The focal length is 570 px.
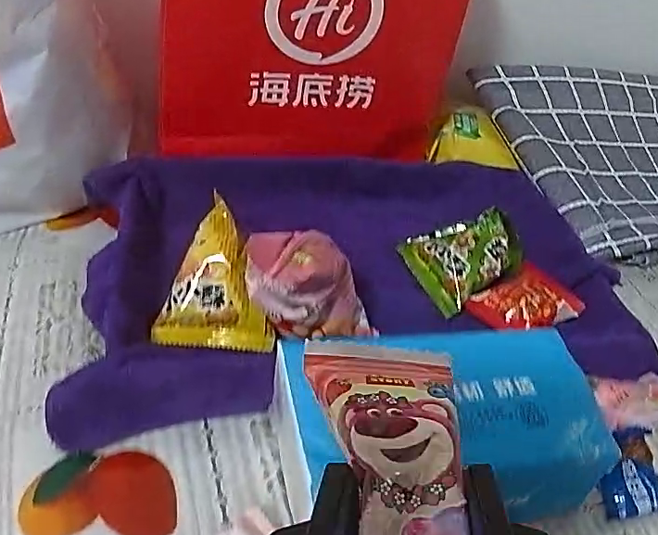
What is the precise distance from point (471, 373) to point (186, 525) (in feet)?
0.506

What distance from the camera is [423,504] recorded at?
3.88 inches

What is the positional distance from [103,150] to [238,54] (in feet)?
0.397

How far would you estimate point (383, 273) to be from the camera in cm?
39.8

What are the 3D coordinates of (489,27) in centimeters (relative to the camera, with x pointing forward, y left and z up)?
(53.1, -15.5, 25.0)

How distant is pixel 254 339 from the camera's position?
32.5 centimetres

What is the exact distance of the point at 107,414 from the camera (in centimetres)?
26.2

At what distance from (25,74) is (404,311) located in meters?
0.296

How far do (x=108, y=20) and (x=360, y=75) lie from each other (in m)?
0.220

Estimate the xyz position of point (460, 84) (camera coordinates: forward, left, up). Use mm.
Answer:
(553, -129, 190)

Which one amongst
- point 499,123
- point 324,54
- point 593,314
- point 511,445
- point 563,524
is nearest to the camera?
point 511,445

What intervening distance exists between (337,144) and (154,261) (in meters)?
0.178

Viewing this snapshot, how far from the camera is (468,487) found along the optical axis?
0.341 ft

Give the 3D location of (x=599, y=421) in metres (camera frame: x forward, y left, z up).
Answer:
(0.248, -0.131, -0.074)

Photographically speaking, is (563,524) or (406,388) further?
(563,524)

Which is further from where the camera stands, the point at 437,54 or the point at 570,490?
the point at 437,54

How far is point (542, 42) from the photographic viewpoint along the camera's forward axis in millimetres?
553

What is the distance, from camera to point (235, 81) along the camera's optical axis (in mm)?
402

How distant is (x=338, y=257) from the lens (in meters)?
0.307

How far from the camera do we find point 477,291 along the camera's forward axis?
378mm

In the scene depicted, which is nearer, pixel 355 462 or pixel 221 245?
pixel 355 462

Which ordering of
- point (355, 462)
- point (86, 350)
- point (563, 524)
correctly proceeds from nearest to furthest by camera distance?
point (355, 462) < point (563, 524) < point (86, 350)

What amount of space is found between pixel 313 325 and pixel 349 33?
0.220 m
